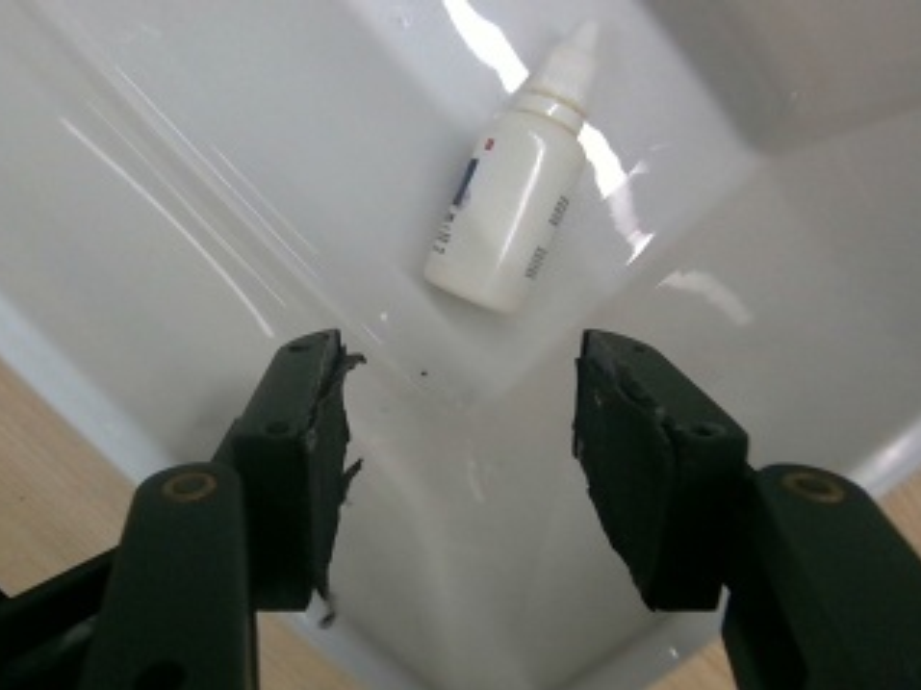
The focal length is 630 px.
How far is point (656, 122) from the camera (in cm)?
19.2
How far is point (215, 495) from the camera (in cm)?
6.8
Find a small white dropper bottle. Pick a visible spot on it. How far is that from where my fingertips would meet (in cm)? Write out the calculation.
Where the fingertips would meet: pixel (461, 382), depth ~ 11.2 cm
Small white dropper bottle: pixel (515, 189), depth ~ 16.6 cm
Ahead = object depth - fingertip depth = 16.6 - 11.2 = 5.4 cm
Right of the fingertips ~ 1.9 cm
Down from the fingertips ~ -4.8 cm
Total distance = sqrt(ahead**2 + right**2 + down**2) = sqrt(5.4**2 + 1.9**2 + (-4.8)**2) = 7.5 cm
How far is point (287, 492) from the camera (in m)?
0.07
